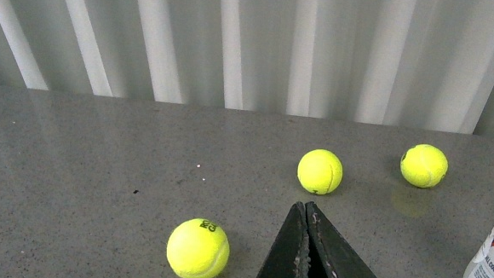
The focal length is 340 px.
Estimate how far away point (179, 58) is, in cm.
67.4
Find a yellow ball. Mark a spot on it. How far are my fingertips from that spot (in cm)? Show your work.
Where the fingertips would meet: at (297, 217), depth ≈ 10.2 cm
Yellow ball: at (197, 249), depth ≈ 34.3 cm
Forward = object depth - fingertip depth = 34.3 - 10.2 = 24.1 cm
Right of the fingertips ≈ -8.0 cm
Down from the fingertips ≈ 8.3 cm
Distance = √(forward² + right² + down²) = √(24.1² + (-8.0)² + 8.3²) = 26.7 cm
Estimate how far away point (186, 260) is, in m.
0.342
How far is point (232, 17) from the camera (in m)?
0.606
